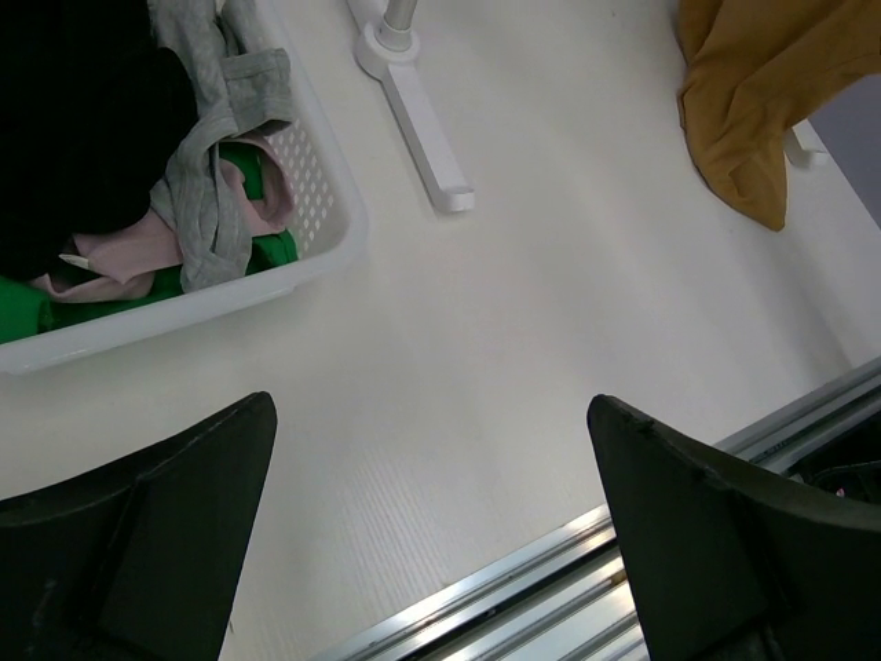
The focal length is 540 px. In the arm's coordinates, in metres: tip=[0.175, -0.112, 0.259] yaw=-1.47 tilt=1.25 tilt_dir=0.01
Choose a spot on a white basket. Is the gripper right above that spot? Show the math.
White basket: at (328, 223)
Spot straight below the gripper: (333, 488)
Error right in the image ~ -0.027 m
Error up in the image ~ 0.162 m
Image right, in the arm's axes = (cos(yaw), sin(yaw)) = (cos(-1.47), sin(-1.47)) = (0.101, -0.995)
Image up, in the arm's axes = (-sin(yaw), cos(yaw)) = (0.995, 0.101)
Move = error right * image right + error up * image up = -0.027 * (0.101, -0.995) + 0.162 * (0.995, 0.101) = (0.158, 0.043) m
New position = tip + move = (0.175, -0.112) + (0.158, 0.043) = (0.333, -0.069) m
Distance to move = sqrt(0.158**2 + 0.043**2) = 0.164 m
Lined up (within 0.02 m)? 0.164 >= 0.02, so no
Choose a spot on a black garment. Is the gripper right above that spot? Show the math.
Black garment: at (99, 102)
Spot straight below the gripper: (333, 488)
Error right in the image ~ -0.149 m
Error up in the image ~ 0.170 m
Image right, in the arm's axes = (cos(yaw), sin(yaw)) = (cos(-1.47), sin(-1.47)) = (0.101, -0.995)
Image up, in the arm's axes = (-sin(yaw), cos(yaw)) = (0.995, 0.101)
Move = error right * image right + error up * image up = -0.149 * (0.101, -0.995) + 0.170 * (0.995, 0.101) = (0.154, 0.165) m
New position = tip + move = (0.175, -0.112) + (0.154, 0.165) = (0.329, 0.053) m
Distance to move = sqrt(0.154**2 + 0.165**2) = 0.226 m
Lined up (within 0.02 m)? 0.226 >= 0.02, so no
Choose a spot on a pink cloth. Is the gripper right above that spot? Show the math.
Pink cloth: at (124, 258)
Spot straight below the gripper: (333, 488)
Error right in the image ~ -0.138 m
Error up in the image ~ 0.114 m
Image right, in the arm's axes = (cos(yaw), sin(yaw)) = (cos(-1.47), sin(-1.47)) = (0.101, -0.995)
Image up, in the arm's axes = (-sin(yaw), cos(yaw)) = (0.995, 0.101)
Move = error right * image right + error up * image up = -0.138 * (0.101, -0.995) + 0.114 * (0.995, 0.101) = (0.099, 0.149) m
New position = tip + move = (0.175, -0.112) + (0.099, 0.149) = (0.274, 0.037) m
Distance to move = sqrt(0.099**2 + 0.149**2) = 0.179 m
Lined up (within 0.02 m)? 0.179 >= 0.02, so no
